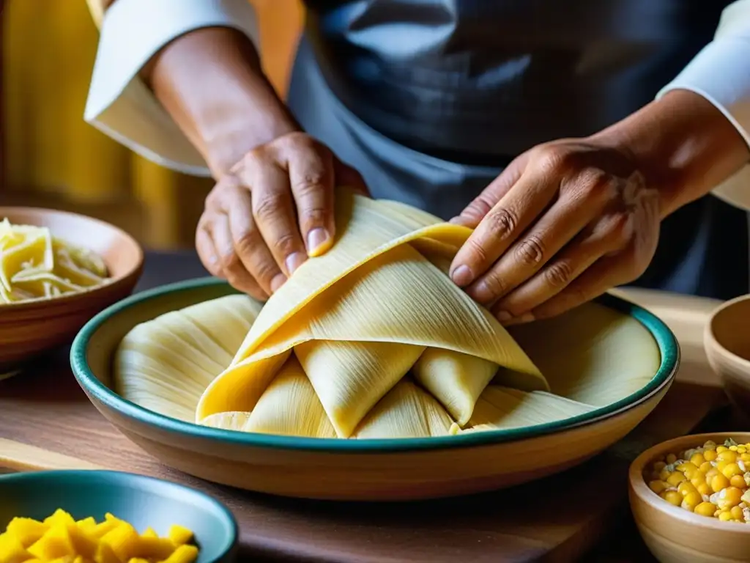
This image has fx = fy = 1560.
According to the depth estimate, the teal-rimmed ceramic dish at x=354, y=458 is 83.1 cm from the camera.
